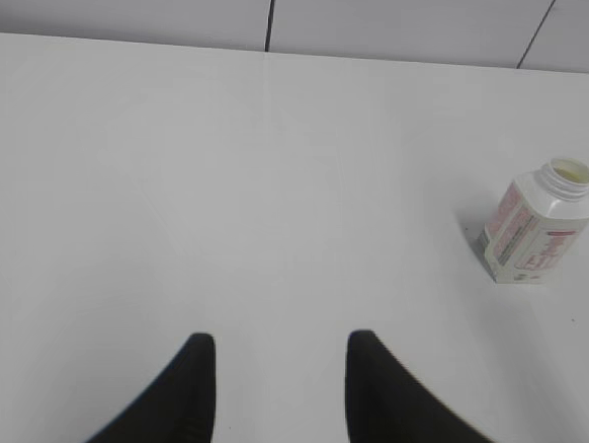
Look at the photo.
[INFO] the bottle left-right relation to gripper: right
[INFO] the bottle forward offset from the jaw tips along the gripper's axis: 267 mm
